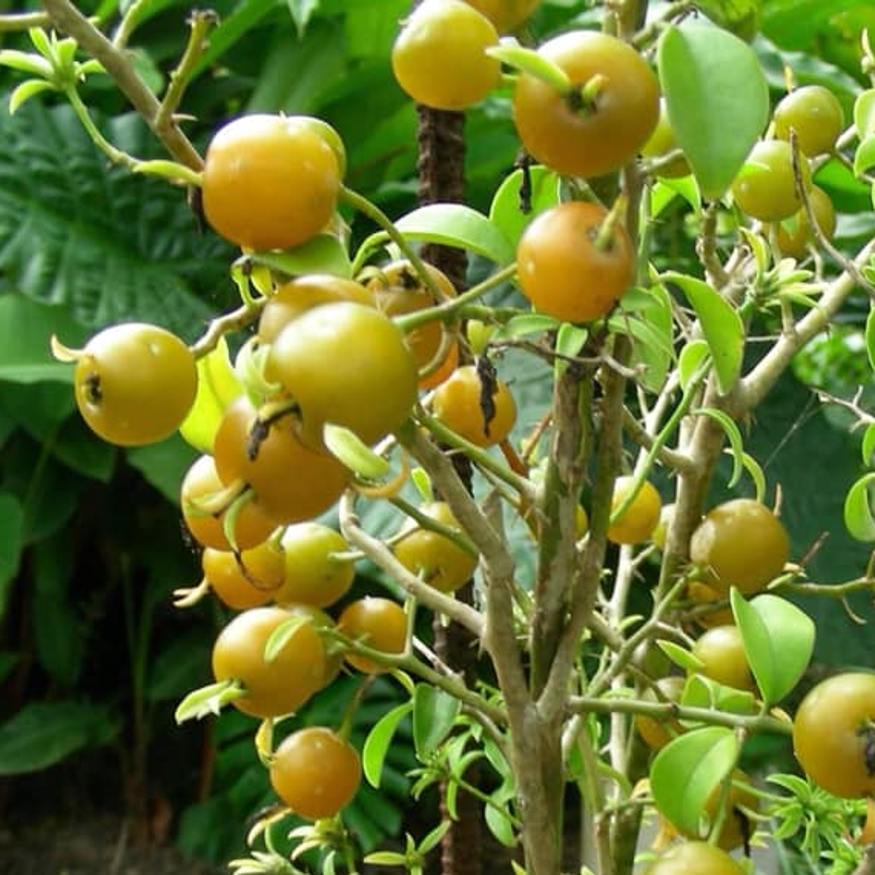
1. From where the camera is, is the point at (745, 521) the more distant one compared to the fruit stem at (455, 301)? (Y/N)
Y.
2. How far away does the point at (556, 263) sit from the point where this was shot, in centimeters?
Depth: 35.0 cm.
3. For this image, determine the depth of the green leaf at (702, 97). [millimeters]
It's 358 mm away.
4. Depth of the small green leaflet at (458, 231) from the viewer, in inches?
Depth: 15.3 in.
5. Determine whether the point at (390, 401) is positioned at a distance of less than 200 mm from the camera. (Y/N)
N.
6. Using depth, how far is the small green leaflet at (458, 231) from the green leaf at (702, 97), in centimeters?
Approximately 5.9 cm.
